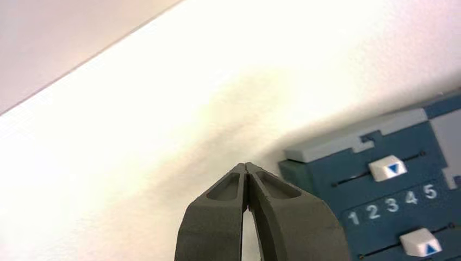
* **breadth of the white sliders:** 15 millimeters
